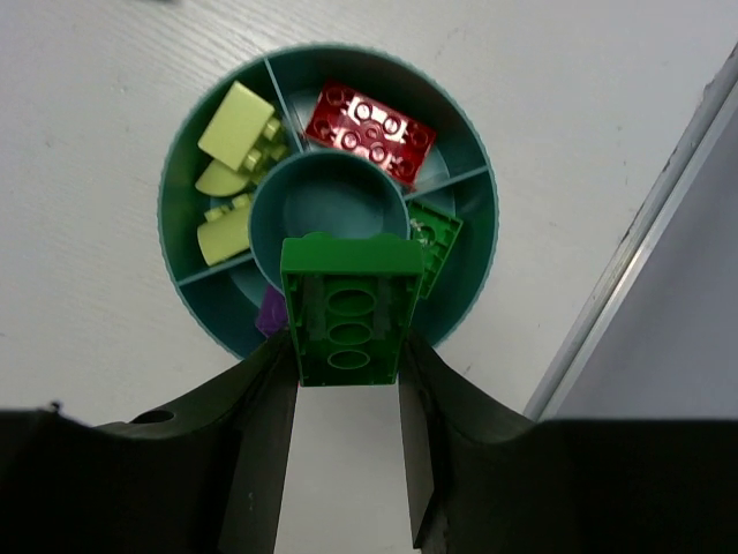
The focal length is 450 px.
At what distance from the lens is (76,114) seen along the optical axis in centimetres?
26.8

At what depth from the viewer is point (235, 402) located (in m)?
0.083

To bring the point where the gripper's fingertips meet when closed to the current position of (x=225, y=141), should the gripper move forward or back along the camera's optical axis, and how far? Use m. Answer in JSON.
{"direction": "forward", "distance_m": 0.040}

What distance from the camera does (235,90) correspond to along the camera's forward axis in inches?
7.29

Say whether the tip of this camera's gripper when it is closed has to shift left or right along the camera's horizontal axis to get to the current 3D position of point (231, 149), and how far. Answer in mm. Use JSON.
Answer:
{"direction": "left", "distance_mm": 52}

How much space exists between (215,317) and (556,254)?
222 millimetres

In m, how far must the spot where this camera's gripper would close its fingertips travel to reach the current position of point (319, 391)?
0.178

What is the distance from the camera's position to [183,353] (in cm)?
30.3

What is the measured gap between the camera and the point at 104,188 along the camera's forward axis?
0.911ft

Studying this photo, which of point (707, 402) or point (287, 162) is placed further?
point (707, 402)

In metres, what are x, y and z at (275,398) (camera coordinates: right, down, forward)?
(-0.022, 0.027, 0.105)

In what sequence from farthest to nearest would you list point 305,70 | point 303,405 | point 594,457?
point 303,405 → point 305,70 → point 594,457

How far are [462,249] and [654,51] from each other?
18.7 cm

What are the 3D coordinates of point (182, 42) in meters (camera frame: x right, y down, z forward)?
(-0.110, -0.142, 0.263)

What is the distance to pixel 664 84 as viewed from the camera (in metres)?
0.286

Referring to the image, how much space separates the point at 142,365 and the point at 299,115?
0.637ft

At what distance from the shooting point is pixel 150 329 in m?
0.298

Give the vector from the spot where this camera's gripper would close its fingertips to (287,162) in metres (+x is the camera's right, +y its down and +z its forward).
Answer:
(-0.024, -0.061, 0.017)

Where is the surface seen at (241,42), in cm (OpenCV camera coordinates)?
(-7.6, -14.3, 26.5)

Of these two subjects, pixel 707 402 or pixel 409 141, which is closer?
pixel 409 141

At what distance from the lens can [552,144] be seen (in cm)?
28.9

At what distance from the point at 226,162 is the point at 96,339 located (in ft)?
0.601

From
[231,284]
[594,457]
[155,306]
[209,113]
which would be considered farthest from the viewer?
[155,306]

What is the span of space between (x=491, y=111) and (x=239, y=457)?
267 millimetres

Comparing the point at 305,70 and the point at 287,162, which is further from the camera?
the point at 305,70

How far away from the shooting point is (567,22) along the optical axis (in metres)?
0.274

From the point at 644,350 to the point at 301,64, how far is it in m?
0.289
